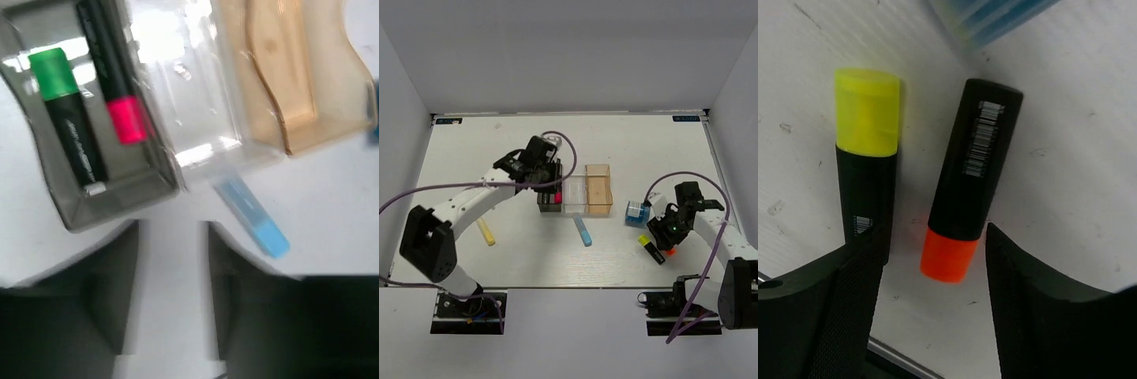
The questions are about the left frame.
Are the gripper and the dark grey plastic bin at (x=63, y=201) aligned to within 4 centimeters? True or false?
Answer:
False
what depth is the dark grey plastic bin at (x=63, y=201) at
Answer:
21.4 centimeters
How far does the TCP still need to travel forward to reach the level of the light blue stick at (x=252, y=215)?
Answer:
8.7 centimeters
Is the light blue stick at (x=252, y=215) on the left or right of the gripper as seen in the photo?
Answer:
Right
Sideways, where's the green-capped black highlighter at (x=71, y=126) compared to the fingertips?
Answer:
7.8 centimeters left
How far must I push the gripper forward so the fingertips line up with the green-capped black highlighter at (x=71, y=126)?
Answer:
10.0 centimeters
